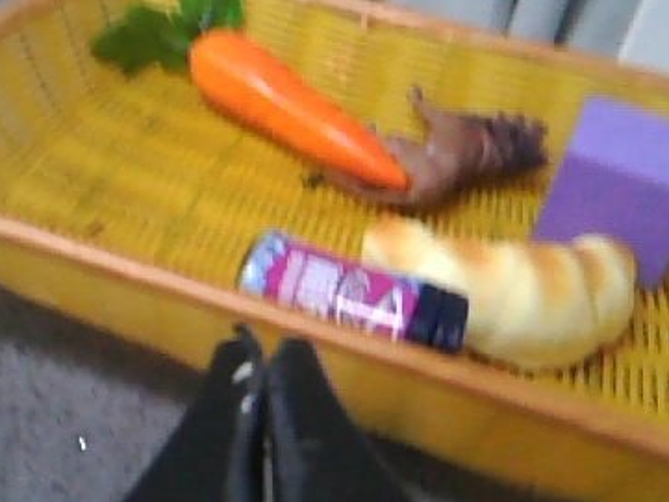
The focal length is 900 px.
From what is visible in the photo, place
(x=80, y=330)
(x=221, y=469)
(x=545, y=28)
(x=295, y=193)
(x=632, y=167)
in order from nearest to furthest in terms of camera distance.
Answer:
(x=221, y=469) < (x=80, y=330) < (x=632, y=167) < (x=295, y=193) < (x=545, y=28)

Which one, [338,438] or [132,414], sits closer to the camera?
[338,438]

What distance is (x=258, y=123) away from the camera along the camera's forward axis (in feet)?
1.525

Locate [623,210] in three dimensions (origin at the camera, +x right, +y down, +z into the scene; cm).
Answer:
(12.6, -1.9, 41.0)

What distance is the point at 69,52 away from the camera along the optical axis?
1.468 feet

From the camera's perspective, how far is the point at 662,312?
0.422 m

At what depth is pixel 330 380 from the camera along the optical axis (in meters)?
0.290

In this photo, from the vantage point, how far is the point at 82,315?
333 mm

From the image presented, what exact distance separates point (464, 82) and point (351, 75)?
0.208ft

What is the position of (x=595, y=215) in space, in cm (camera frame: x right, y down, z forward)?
(11.6, -1.6, 41.8)

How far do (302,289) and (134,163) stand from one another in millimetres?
155

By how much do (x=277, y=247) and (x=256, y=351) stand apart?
216 millimetres

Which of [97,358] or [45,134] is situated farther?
[45,134]

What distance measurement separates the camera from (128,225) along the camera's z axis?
0.392 m

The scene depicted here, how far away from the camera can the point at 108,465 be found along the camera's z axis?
30.2 cm

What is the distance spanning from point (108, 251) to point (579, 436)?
0.145 meters

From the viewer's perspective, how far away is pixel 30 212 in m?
0.381

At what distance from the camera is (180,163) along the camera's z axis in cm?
44.1

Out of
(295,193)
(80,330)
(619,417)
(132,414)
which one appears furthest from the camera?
(295,193)

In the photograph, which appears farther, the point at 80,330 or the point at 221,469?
the point at 80,330

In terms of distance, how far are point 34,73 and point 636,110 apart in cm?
29.1

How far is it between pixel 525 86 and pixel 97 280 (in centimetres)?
29.4

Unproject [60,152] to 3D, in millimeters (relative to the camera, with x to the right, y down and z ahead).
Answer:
(-130, -46, 420)
